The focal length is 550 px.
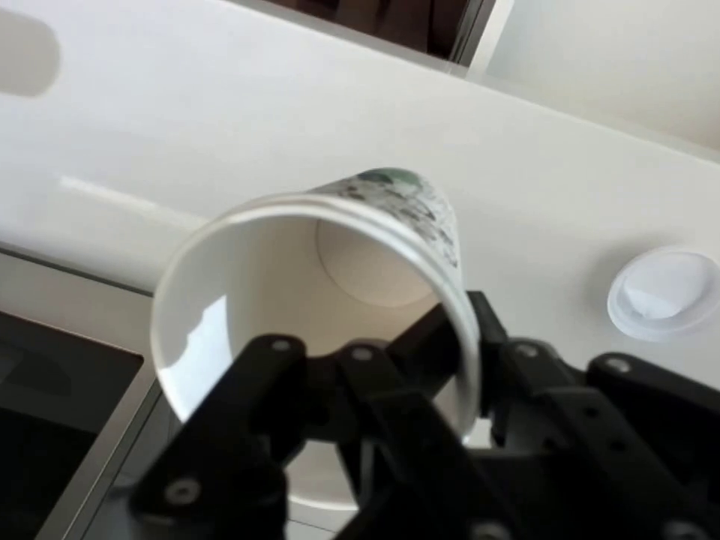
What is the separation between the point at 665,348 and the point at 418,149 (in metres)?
0.289

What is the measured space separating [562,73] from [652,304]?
0.719ft

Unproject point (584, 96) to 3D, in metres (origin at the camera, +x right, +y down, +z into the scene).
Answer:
(0.206, -0.160, 0.512)

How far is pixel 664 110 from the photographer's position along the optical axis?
1.667ft

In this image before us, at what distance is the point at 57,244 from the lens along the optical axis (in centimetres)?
51.3

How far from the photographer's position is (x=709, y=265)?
43.7 centimetres

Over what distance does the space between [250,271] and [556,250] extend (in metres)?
0.329

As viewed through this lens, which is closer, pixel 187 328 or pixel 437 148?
pixel 187 328

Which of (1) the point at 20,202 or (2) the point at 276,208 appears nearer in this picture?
(2) the point at 276,208

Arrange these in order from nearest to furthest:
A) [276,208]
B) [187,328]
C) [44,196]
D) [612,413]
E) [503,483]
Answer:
[503,483], [612,413], [276,208], [187,328], [44,196]

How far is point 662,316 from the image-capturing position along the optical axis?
472 mm

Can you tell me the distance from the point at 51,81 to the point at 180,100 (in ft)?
0.335

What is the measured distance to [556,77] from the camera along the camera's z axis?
506 mm

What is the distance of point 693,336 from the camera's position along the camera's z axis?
481mm

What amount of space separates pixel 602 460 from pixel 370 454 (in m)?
0.042

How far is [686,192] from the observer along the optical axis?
1.339 feet

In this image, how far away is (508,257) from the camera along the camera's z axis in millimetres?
458

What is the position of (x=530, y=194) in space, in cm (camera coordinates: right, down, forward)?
(13.0, -5.8, 42.3)

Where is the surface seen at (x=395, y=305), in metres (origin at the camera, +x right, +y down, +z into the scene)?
(0.015, 0.015, 0.233)

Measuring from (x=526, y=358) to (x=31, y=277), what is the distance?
0.505 m

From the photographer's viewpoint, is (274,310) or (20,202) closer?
(274,310)

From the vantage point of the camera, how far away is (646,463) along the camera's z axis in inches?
3.31

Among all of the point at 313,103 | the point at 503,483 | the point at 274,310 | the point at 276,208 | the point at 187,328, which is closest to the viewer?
the point at 503,483
